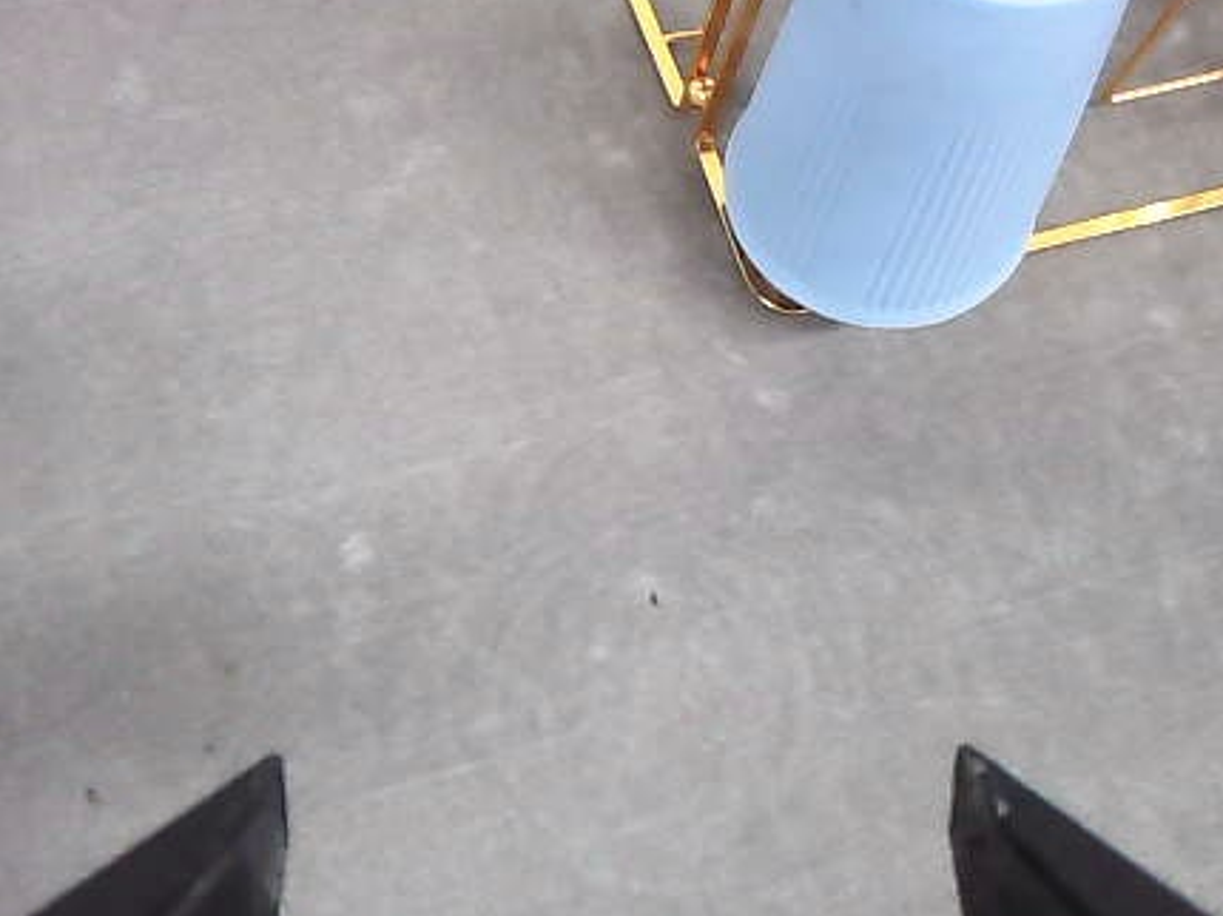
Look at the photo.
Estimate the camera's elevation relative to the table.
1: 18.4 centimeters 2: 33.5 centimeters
2
